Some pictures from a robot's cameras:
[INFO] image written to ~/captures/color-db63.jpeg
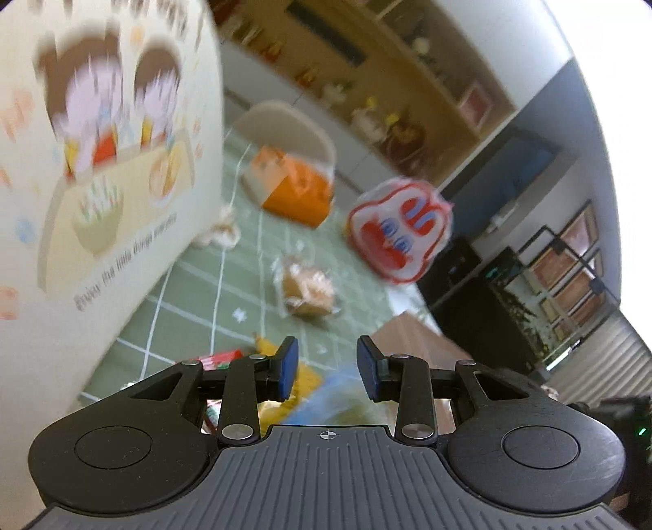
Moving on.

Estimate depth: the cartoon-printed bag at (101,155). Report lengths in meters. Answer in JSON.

{"value_m": 0.11}

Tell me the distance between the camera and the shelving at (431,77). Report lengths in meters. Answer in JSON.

{"value_m": 1.17}

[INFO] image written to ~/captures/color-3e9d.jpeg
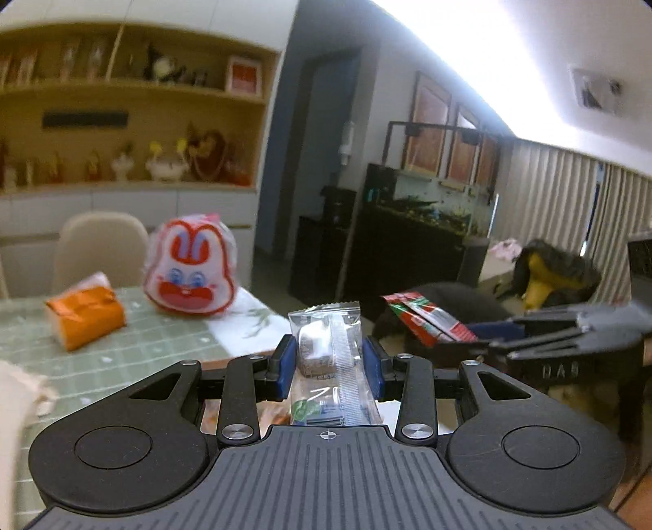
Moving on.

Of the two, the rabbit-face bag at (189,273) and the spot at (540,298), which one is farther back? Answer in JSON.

{"value": "spot at (540,298)"}

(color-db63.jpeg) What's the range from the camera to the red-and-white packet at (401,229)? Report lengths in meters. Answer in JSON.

{"value_m": 0.62}

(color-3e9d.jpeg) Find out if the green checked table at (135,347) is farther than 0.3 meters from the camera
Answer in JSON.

{"value": true}

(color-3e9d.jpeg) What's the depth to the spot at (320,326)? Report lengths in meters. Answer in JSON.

{"value_m": 0.15}

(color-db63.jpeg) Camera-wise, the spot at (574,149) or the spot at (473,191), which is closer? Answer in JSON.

{"value": "spot at (574,149)"}

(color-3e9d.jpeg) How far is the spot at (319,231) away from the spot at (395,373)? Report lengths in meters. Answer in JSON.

{"value_m": 2.37}

